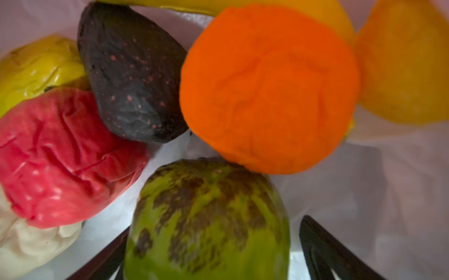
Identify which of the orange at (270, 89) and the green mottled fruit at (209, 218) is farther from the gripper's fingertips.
the orange
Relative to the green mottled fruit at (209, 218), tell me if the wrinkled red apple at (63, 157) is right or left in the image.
left
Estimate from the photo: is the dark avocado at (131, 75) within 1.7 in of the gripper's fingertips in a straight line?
no
